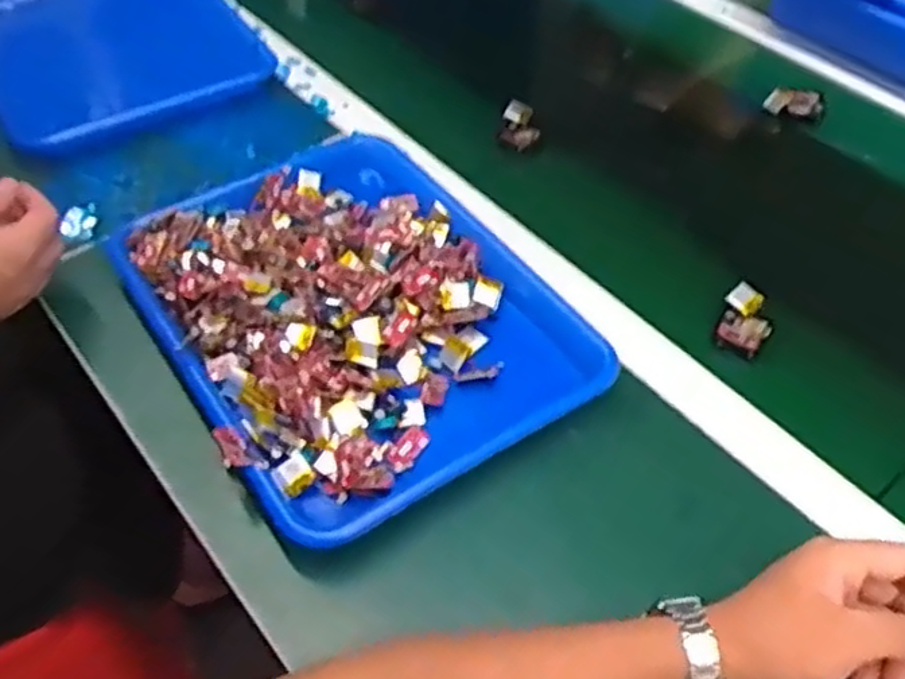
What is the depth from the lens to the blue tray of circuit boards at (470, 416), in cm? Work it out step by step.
Edges: (262, 514), (584, 319)
Physical size across the line of sight ≈ 27.6 cm
Apparent size = √((584 − 262)² + (514 − 319)²) = 376 px
Focal length ≈ 880 px
Distance = focal length × physical size ÷ apparent size = 880 × 27.6 ÷ 376 = 64.6 cm
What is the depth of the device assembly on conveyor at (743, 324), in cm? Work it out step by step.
Edges: (750, 284), (721, 347)
Physical size across the line of sight ≈ 5.1 cm
Apparent size = √((750 − 721)² + (347 − 284)²) = 69 px
Distance = focal length × physical size ÷ apparent size = 880 × 5.1 ÷ 69 = 65.0 cm
